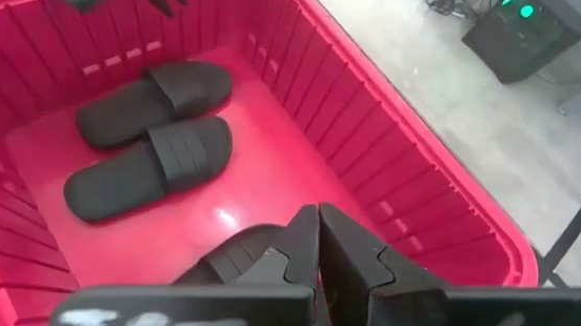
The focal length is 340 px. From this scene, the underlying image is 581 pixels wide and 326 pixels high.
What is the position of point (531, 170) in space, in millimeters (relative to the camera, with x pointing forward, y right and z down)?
(1983, 1388, 45)

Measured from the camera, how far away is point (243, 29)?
22.57 inches

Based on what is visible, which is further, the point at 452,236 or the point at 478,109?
the point at 478,109

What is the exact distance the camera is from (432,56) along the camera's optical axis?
7.190 ft

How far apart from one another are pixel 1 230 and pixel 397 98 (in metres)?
0.422

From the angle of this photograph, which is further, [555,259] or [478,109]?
[478,109]

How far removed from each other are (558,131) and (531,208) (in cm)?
72.6

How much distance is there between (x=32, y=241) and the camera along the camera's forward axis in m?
0.357

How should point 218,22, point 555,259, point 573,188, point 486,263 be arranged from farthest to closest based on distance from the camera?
1. point 573,188
2. point 555,259
3. point 218,22
4. point 486,263

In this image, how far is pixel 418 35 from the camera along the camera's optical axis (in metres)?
2.250

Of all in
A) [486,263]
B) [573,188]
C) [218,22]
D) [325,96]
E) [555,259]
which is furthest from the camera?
[573,188]

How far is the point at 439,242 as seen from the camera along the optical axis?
44.3 cm

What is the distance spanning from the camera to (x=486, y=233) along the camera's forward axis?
1.244 feet

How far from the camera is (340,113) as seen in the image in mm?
477

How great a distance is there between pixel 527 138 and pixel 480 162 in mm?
478

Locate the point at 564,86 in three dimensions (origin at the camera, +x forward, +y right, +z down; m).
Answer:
(2.458, 1.970, -0.549)

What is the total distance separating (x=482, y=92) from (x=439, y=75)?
31.3 cm

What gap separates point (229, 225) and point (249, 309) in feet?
1.564

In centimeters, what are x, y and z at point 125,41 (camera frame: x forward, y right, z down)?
(47.5, -23.3, -17.2)

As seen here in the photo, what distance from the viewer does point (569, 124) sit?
229.0 centimetres

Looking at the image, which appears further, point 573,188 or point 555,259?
point 573,188

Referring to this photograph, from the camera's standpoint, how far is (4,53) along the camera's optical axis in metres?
0.377

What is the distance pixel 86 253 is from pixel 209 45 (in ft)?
1.255
